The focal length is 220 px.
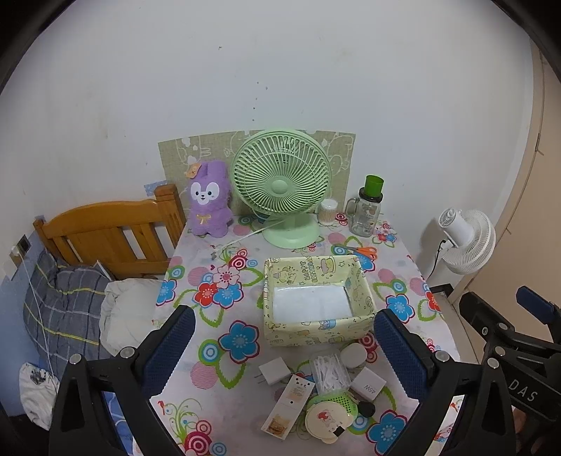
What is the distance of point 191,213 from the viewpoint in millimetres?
612

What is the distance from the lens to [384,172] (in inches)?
26.24

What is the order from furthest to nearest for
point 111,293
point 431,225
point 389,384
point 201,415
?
1. point 431,225
2. point 111,293
3. point 389,384
4. point 201,415

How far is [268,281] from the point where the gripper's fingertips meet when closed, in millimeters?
280

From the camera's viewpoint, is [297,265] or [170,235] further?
[170,235]

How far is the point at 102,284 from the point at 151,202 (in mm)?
480

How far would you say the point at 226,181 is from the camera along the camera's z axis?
1.967 feet

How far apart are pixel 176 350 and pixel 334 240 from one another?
1.961 ft

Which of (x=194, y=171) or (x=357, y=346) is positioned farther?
(x=194, y=171)

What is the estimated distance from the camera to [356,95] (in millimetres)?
489

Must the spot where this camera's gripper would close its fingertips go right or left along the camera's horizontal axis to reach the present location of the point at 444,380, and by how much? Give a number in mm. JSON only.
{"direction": "right", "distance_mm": 57}

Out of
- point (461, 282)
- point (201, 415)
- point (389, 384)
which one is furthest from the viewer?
point (461, 282)

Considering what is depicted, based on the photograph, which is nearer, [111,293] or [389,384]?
[389,384]

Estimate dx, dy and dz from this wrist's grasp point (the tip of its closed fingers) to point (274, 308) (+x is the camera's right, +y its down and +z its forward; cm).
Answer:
(-2.0, 10.4, 32.9)

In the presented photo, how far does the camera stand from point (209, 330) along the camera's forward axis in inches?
16.54

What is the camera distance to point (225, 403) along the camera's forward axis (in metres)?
0.306

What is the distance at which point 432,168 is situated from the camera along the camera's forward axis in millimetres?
652

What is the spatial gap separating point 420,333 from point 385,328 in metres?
0.441

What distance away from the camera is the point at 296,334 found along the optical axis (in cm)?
34.6

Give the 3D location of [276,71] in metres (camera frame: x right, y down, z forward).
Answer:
(-0.018, -0.462, 0.437)

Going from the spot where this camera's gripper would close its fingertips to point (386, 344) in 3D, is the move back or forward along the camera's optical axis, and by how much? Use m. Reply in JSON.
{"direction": "back", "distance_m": 0.040}

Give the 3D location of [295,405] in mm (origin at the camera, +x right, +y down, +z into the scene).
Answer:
(22, 274, 294)

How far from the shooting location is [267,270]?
42.2cm

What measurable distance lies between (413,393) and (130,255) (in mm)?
1021

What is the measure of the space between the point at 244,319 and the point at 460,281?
1532mm

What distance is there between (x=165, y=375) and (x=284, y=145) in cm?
40.7

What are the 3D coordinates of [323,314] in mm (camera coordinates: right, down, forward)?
(88, 151, 446)
